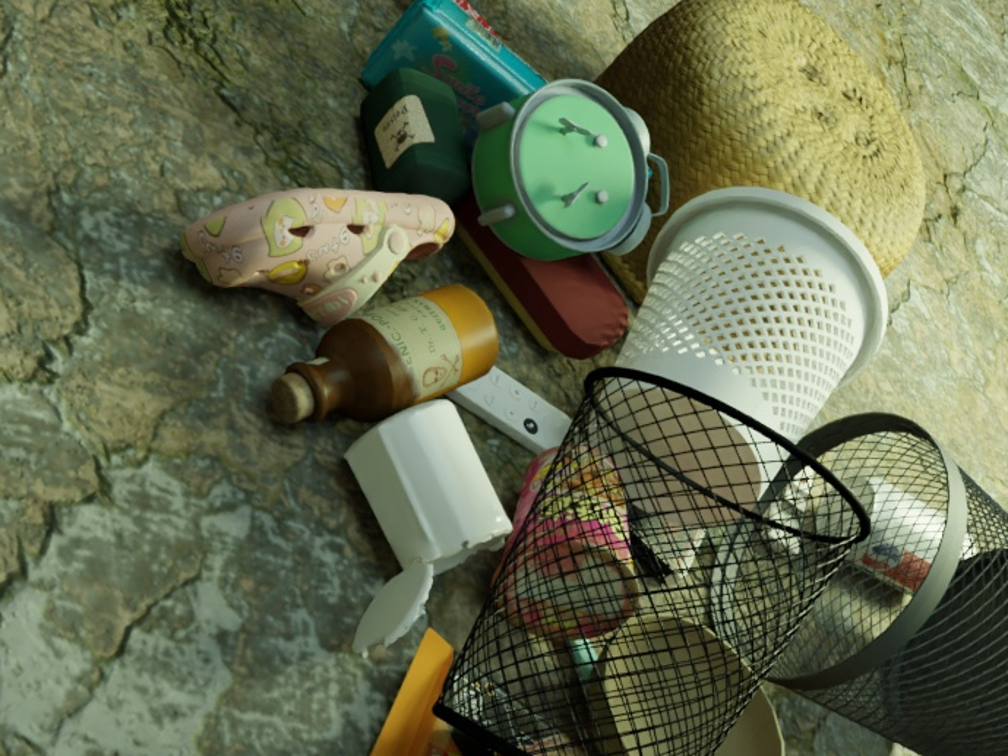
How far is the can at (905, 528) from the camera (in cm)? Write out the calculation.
Opposite edges: (849, 486), (975, 554)
Real size ≈ 12.6 cm
Apparent size = √((975 - 849)² + (554 - 486)²) = 143 px
Focal length ≈ 1340 px
Distance = focal length · real size / apparent size = 1340 · 12.6 / 143 = 118.1 cm
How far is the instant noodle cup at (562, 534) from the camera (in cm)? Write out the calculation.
Opposite edges: (570, 445), (570, 642)
Real size ≈ 13.4 cm
Apparent size = 642 - 445 = 197 px
Distance = focal length · real size / apparent size = 1340 · 13.4 / 197 = 91.1 cm
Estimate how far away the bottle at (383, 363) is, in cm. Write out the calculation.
Opposite edges: (269, 409), (494, 320)
Real size ≈ 15.7 cm
Apparent size = √((494 - 269)² + (409 - 320)²) = 242 px
Distance = focal length · real size / apparent size = 1340 · 15.7 / 242 = 86.9 cm
